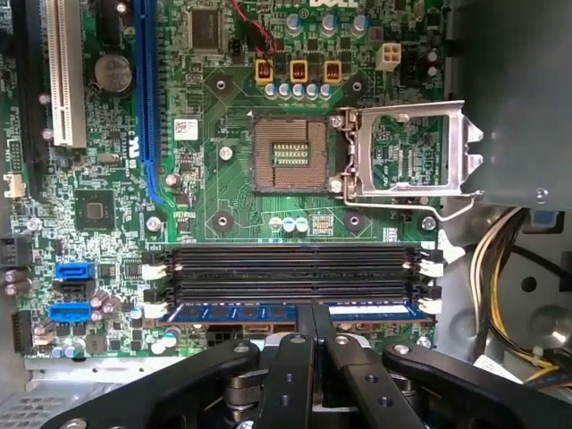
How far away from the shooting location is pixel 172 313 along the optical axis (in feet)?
0.612

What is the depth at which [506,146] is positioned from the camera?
0.157 meters

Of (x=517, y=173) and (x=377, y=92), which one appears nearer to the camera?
(x=517, y=173)

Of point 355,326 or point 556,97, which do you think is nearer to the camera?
point 556,97

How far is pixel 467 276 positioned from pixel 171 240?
0.180 meters

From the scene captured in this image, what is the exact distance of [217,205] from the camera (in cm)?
19.9

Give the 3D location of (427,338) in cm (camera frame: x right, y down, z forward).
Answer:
(8.5, 7.2, 21.1)

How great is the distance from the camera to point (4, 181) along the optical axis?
0.632 feet

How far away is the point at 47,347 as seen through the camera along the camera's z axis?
0.670 ft

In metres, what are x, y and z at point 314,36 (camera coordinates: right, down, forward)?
(0.015, -0.099, 0.191)

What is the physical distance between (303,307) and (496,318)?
5.16 inches

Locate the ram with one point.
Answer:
(294,312)

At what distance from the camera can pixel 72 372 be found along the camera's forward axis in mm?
216

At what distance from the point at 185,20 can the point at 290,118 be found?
0.077 meters

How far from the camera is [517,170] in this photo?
0.150 metres

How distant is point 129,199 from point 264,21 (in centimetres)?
12.3

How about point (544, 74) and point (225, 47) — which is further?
point (225, 47)

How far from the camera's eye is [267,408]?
76 mm
